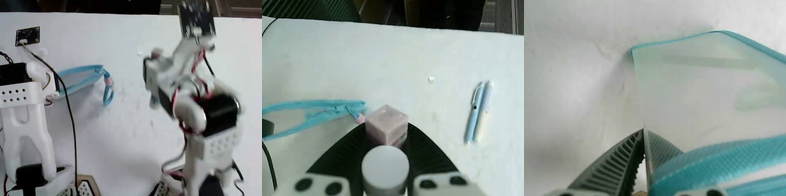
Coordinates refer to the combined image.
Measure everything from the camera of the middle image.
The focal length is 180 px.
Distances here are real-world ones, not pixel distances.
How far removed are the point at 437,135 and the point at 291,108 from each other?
1.139ft

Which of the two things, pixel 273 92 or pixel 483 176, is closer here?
pixel 483 176

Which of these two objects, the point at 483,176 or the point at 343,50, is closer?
the point at 483,176

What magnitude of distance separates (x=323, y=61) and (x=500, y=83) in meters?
0.432

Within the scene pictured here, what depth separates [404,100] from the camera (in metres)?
0.410

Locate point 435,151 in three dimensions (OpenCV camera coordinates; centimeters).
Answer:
(2.1, 2.9, 10.1)

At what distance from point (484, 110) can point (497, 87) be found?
0.063 m

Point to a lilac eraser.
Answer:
(385, 119)

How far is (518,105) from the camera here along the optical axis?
36.9cm

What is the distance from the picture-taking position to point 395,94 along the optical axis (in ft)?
1.376

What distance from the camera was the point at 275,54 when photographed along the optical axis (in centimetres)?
53.4

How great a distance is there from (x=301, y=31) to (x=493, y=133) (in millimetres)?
581

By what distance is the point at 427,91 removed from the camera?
1.352ft

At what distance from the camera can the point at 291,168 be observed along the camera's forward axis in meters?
0.381

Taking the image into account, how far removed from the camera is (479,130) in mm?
359

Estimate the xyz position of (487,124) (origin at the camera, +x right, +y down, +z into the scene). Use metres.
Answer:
(0.178, 0.052, 0.362)

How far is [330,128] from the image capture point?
406 mm
